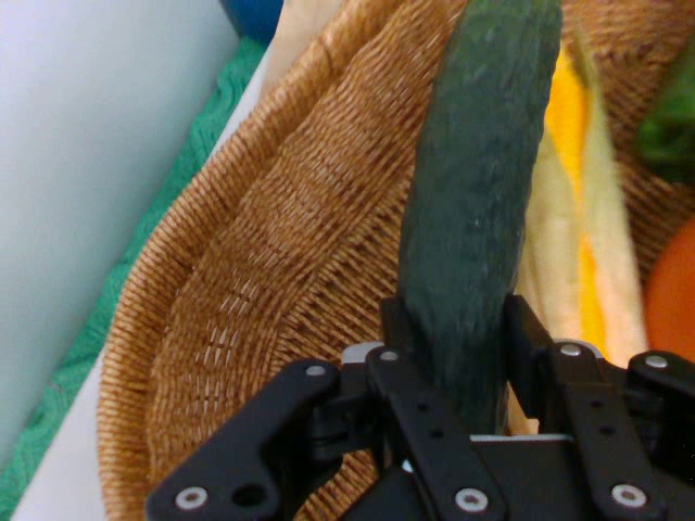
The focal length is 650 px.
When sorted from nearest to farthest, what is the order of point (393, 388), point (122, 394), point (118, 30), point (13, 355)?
point (393, 388) < point (122, 394) < point (118, 30) < point (13, 355)

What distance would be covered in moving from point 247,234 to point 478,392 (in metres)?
0.130

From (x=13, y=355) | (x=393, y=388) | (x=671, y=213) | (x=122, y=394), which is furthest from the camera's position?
(x=13, y=355)

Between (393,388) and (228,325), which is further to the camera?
(228,325)

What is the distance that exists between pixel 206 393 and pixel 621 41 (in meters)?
0.240

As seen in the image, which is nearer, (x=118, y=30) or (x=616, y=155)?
(x=616, y=155)

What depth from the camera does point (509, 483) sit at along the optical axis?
10.6 cm

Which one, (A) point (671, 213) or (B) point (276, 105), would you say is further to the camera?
(A) point (671, 213)

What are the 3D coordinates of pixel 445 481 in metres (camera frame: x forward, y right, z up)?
(0.097, 0.014, -0.033)

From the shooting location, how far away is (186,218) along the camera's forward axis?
0.792 feet

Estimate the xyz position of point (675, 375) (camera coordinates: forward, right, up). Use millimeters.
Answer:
(143, 71, -25)

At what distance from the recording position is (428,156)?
18.3 centimetres

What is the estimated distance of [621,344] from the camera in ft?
0.774

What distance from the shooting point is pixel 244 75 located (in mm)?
548

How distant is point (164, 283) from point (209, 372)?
0.175 feet

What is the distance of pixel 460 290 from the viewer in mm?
175

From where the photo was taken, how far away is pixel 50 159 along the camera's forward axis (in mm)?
455

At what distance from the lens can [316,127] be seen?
0.885 ft

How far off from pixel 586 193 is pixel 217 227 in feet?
0.462

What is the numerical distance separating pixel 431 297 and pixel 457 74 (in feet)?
0.201

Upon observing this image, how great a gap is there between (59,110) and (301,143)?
0.825 feet

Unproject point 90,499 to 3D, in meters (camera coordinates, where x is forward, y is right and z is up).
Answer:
(0.328, -0.127, -0.119)

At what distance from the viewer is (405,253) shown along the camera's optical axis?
18.6cm
